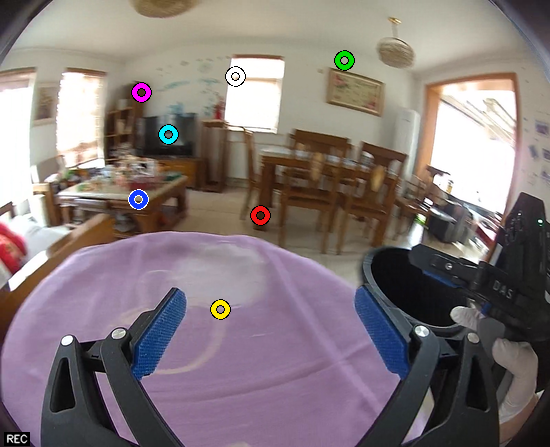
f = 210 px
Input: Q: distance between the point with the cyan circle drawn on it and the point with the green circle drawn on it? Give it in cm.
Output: approx. 330 cm
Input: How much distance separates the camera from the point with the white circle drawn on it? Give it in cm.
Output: approx. 293 cm
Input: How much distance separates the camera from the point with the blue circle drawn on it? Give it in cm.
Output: approx. 144 cm
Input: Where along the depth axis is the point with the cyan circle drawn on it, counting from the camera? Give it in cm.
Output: approx. 306 cm
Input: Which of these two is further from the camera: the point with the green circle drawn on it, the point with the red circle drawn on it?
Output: the point with the green circle drawn on it
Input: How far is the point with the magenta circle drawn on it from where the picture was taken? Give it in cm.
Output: approx. 284 cm
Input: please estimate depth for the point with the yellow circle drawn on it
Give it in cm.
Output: approx. 26 cm
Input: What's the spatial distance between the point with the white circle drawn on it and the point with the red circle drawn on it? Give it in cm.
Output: approx. 266 cm
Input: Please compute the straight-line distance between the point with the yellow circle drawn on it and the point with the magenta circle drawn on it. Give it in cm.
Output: approx. 443 cm
